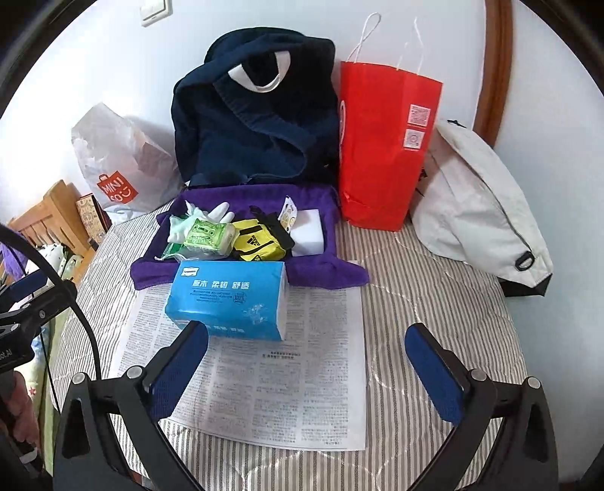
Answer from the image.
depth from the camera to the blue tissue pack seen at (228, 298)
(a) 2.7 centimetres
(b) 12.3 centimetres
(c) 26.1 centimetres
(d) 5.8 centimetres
(c) 26.1 centimetres
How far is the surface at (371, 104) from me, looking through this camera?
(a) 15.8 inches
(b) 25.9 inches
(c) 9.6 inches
(c) 9.6 inches
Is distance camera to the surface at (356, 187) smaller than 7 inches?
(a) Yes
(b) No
(b) No
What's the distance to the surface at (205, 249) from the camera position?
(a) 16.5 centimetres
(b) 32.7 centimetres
(b) 32.7 centimetres
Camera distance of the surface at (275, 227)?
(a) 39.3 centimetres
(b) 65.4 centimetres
(a) 39.3 centimetres
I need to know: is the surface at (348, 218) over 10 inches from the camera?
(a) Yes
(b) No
(a) Yes
